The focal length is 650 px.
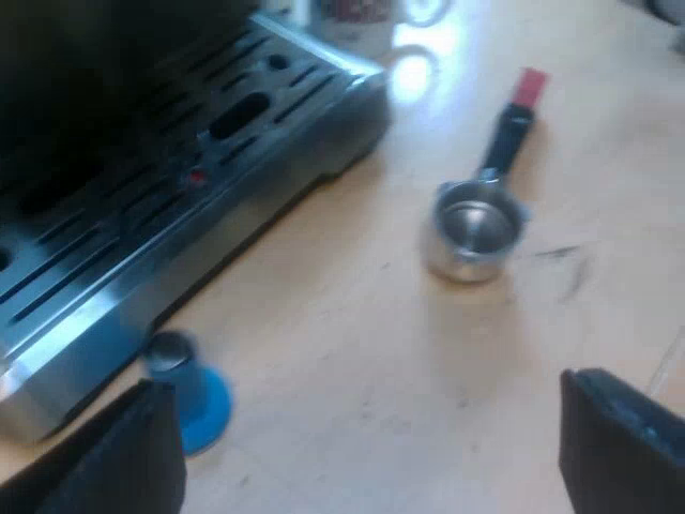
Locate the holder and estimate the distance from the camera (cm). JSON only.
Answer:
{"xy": [470, 229], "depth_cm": 42.3}

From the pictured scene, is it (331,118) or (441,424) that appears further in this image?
(331,118)

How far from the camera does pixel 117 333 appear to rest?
0.35 m

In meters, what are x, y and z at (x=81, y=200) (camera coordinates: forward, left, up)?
(0.377, 0.155, 0.042)

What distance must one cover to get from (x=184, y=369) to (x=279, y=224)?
16.2 centimetres

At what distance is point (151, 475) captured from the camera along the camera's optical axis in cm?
10.5

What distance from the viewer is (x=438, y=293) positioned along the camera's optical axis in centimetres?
42.1

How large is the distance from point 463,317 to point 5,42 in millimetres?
308

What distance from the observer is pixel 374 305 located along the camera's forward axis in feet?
1.36

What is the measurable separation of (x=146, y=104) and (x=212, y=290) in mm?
130

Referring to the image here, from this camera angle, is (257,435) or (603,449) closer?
(603,449)

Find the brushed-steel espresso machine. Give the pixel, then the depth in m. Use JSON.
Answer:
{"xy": [161, 193], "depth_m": 0.383}

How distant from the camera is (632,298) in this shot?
1.400ft

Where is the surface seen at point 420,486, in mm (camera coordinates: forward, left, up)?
(348, -37, -114)

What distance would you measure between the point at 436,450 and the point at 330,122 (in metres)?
0.22

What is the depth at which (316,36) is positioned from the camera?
1.572 feet

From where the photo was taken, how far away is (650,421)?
93 mm

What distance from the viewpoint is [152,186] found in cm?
38.6

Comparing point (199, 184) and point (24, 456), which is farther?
point (199, 184)
